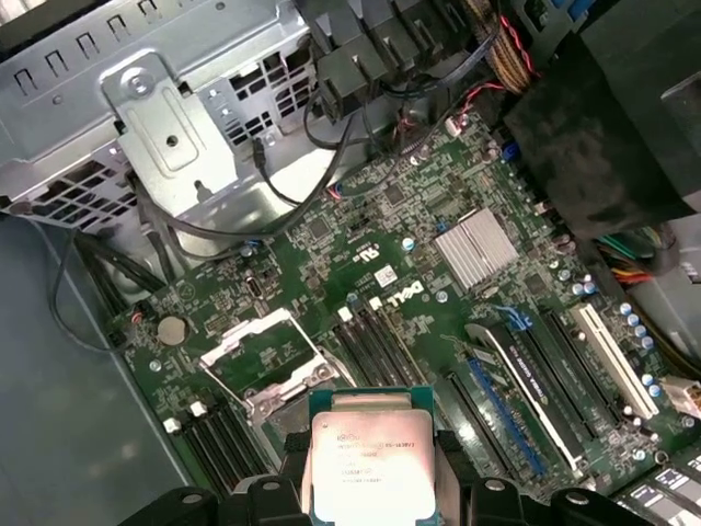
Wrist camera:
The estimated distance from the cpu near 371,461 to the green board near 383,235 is 18.4 cm.
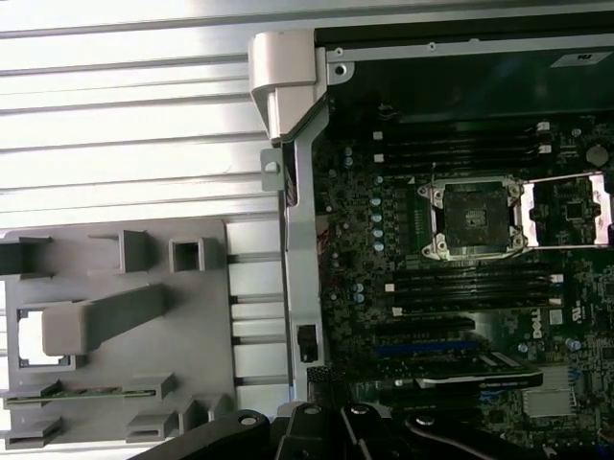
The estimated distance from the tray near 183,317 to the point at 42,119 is 24.6 cm.
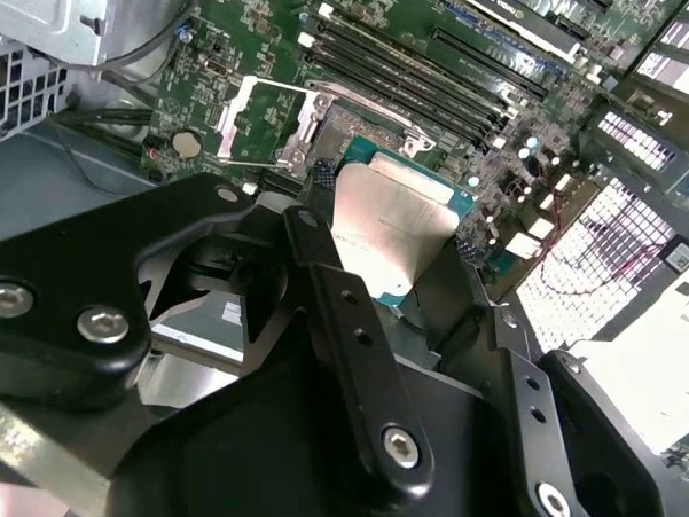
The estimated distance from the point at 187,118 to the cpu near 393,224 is 24.4 cm.
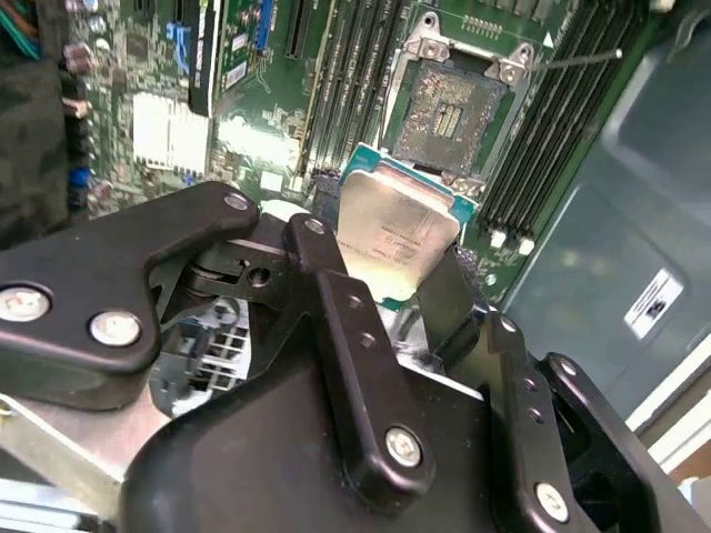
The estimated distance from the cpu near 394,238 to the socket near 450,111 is 14.6 cm.
